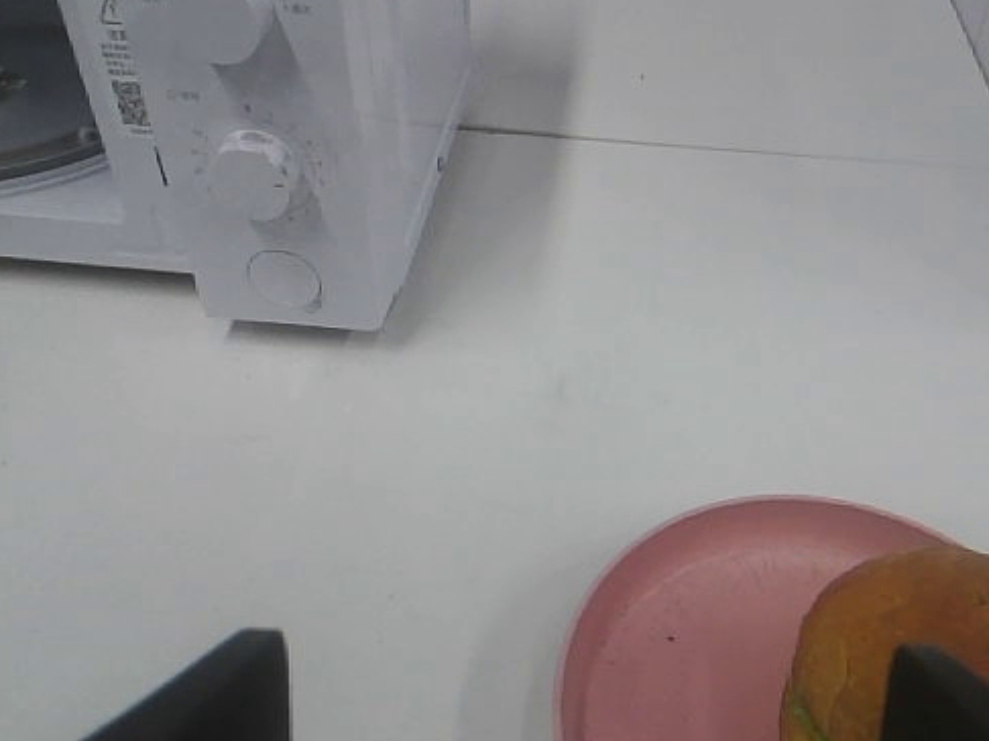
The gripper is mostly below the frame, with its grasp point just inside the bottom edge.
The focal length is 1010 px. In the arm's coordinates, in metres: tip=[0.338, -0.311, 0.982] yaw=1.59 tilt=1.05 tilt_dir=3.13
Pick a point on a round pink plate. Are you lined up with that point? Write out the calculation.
Round pink plate: pixel (680, 705)
Going straight down, the gripper lands: below the image
Gap right in the image ~ 0.049 m
Gap up in the image ~ 0.116 m
Image right, in the arm's axes = (cos(yaw), sin(yaw)) = (cos(1.59), sin(1.59)) = (-0.019, 1.000)
Image up, in the arm's axes = (-sin(yaw), cos(yaw)) = (-1.000, -0.019)
Move = gap right * image right + gap up * image up = 0.049 * (-0.019, 1.000) + 0.116 * (-1.000, -0.019) = (-0.117, 0.047) m
Target = tip + move = (0.338, -0.311) + (-0.117, 0.047) = (0.221, -0.264) m
Length of the move = sqrt((-0.117)**2 + 0.047**2) = 0.126 m
Lined up (within 0.02 m)? 0.126 >= 0.02, so no
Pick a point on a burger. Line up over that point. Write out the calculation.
Burger: pixel (979, 609)
Going straight down, the gripper lands: below the image
Gap right in the image ~ 0.119 m
Gap up in the image ~ 0.096 m
Image right, in the arm's axes = (cos(yaw), sin(yaw)) = (cos(1.59), sin(1.59)) = (-0.019, 1.000)
Image up, in the arm's axes = (-sin(yaw), cos(yaw)) = (-1.000, -0.019)
Move = gap right * image right + gap up * image up = 0.119 * (-0.019, 1.000) + 0.096 * (-1.000, -0.019) = (-0.098, 0.117) m
Target = tip + move = (0.338, -0.311) + (-0.098, 0.117) = (0.240, -0.194) m
Length of the move = sqrt((-0.098)**2 + 0.117**2) = 0.153 m
Already lined up (within 0.02 m)? 0.153 >= 0.02, so no
